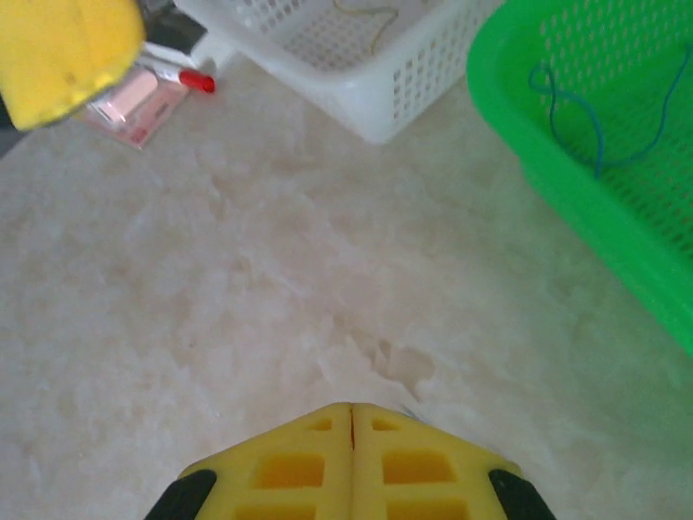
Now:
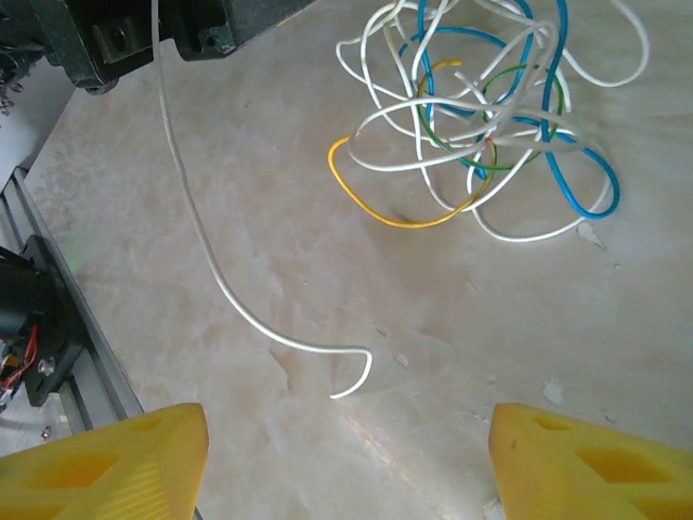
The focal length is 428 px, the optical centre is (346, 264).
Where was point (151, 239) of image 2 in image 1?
[62, 456]
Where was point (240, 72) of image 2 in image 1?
[188, 300]
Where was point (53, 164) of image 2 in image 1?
out of view
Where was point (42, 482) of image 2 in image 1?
on the gripper
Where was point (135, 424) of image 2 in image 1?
on the gripper
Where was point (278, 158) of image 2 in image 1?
[221, 428]
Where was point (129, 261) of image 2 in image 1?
[30, 474]
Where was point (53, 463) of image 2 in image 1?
on the gripper
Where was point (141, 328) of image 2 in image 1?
out of view
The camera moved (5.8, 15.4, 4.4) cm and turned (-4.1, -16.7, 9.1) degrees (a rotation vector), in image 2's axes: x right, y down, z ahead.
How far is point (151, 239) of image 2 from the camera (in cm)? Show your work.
Match in image 1: (62, 456)
Lens distortion: small
With the camera's turn undone = (62, 456) rotated by (4.1, 16.7, -9.1) degrees = (246, 427)
Shift in y = 427 - 239 = 188 px
Pixels from centre = 427 - 264 = 163 px
Depth = (focal length × move down - pixels from centre × move ahead) / shift = (428 × 15.4 - 163 × 4.4) / 188 = (6591.2 - 717.2) / 188 = 5874 / 188 = 31.2 cm
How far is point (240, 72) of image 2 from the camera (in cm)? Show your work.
Match in image 1: (188, 300)
Lens distortion: small
With the camera's turn undone = (188, 300) rotated by (4.1, 16.7, -9.1) degrees = (324, 281)
Shift in y = 281 - 72 = 209 px
Pixels from centre = 281 - 264 = 17 px
Depth = (focal length × move down - pixels from centre × move ahead) / shift = (428 × 15.4 - 17 × 4.4) / 209 = (6591.2 - 74.8) / 209 = 6516.4 / 209 = 31.2 cm
